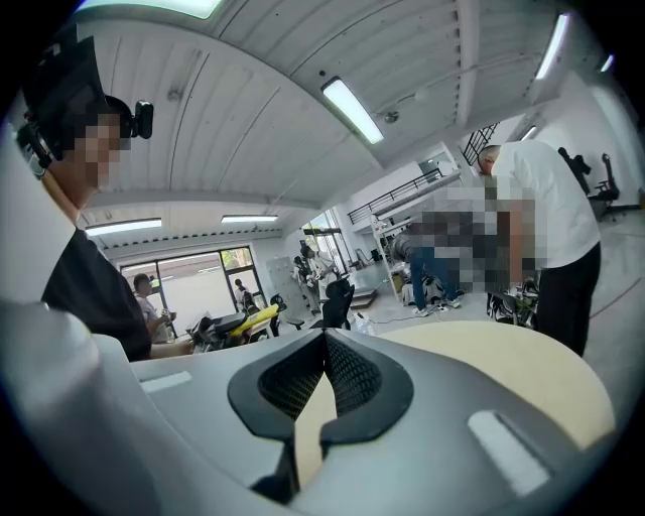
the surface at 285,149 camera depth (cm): 179.9
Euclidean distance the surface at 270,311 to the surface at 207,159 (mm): 2147
